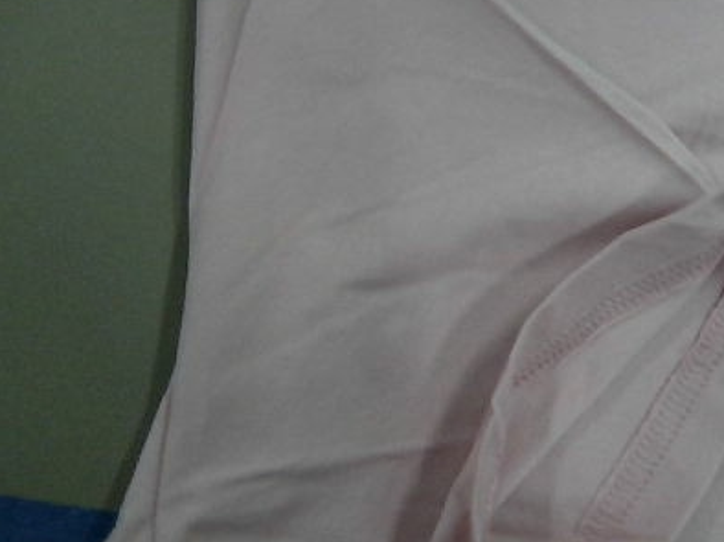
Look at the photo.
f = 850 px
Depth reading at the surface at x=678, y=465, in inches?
7.9 in.
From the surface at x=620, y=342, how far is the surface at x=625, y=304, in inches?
0.4 in.
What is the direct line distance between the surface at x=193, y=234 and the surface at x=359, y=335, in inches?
1.7 in.
